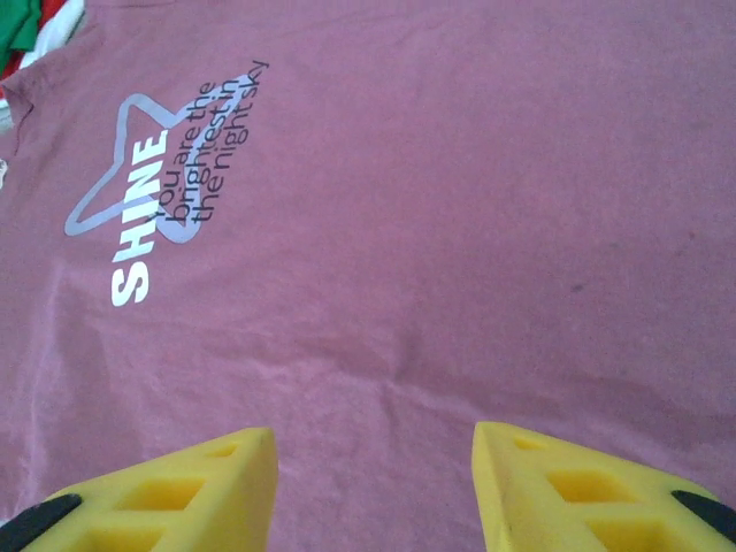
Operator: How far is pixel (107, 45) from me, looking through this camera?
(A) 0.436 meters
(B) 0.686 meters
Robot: (A)
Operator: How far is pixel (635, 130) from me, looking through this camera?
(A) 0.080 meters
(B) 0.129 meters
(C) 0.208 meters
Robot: (C)
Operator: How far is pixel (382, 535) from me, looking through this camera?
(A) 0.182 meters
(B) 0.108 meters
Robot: (A)
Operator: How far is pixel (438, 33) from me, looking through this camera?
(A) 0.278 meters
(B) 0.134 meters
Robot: (A)
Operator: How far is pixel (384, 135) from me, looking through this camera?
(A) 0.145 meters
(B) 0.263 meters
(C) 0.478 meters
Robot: (B)
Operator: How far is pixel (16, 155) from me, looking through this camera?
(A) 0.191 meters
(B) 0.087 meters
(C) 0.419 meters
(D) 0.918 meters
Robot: (C)
